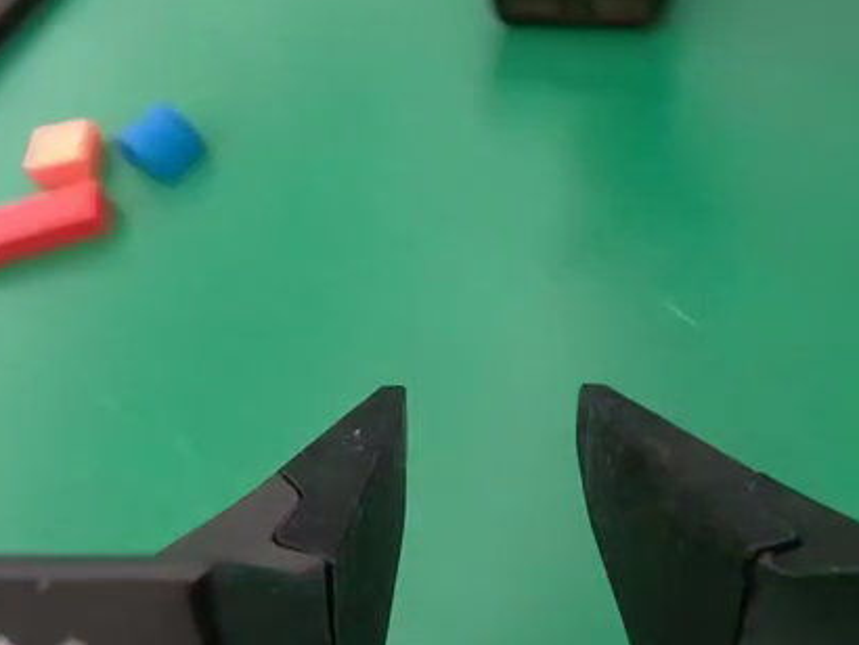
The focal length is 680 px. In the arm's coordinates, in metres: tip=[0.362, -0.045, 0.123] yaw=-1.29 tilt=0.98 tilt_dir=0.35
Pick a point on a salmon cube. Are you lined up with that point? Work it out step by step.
Salmon cube: at (63, 149)
Where the gripper would land, going straight down: (508, 604)
Gap right in the picture ≈ -0.209 m
Gap up in the picture ≈ 0.218 m
Picture right, in the arm's axes = (cos(yaw), sin(yaw)) = (cos(-1.29), sin(-1.29)) = (0.277, -0.961)
Picture up, in the arm's axes = (-sin(yaw), cos(yaw)) = (0.961, 0.277)
Move = gap right · picture right + gap up · picture up = -0.209 · (0.277, -0.961) + 0.218 · (0.961, 0.277) = (0.152, 0.261) m
Target = tip + move = (0.362, -0.045) + (0.152, 0.261) = (0.514, 0.216) m
Distance to move = √(0.152² + 0.261²) = 0.302 m
Lined up (within 0.02 m)? 0.302 ≥ 0.02, so no
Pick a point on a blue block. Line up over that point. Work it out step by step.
Blue block: at (162, 141)
Where the gripper would land, going straight down: (508, 604)
Gap right in the picture ≈ -0.154 m
Gap up in the picture ≈ 0.213 m
Picture right, in the arm's axes = (cos(yaw), sin(yaw)) = (cos(-1.29), sin(-1.29)) = (0.277, -0.961)
Picture up, in the arm's axes = (-sin(yaw), cos(yaw)) = (0.961, 0.277)
Move = gap right · picture right + gap up · picture up = -0.154 · (0.277, -0.961) + 0.213 · (0.961, 0.277) = (0.162, 0.207) m
Target = tip + move = (0.362, -0.045) + (0.162, 0.207) = (0.524, 0.162) m
Distance to move = √(0.162² + 0.207²) = 0.263 m
Lined up to begin with (within 0.02 m)? 0.263 ≥ 0.02, so no
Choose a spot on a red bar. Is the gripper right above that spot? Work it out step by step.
Red bar: at (28, 231)
Where the gripper would land, going straight down: (508, 604)
Gap right in the picture ≈ -0.211 m
Gap up in the picture ≈ 0.166 m
Picture right, in the arm's axes = (cos(yaw), sin(yaw)) = (cos(-1.29), sin(-1.29)) = (0.277, -0.961)
Picture up, in the arm's axes = (-sin(yaw), cos(yaw)) = (0.961, 0.277)
Move = gap right · picture right + gap up · picture up = -0.211 · (0.277, -0.961) + 0.166 · (0.961, 0.277) = (0.101, 0.249) m
Target = tip + move = (0.362, -0.045) + (0.101, 0.249) = (0.463, 0.204) m
Distance to move = √(0.101² + 0.249²) = 0.269 m
Lined up (within 0.02 m)? 0.269 ≥ 0.02, so no
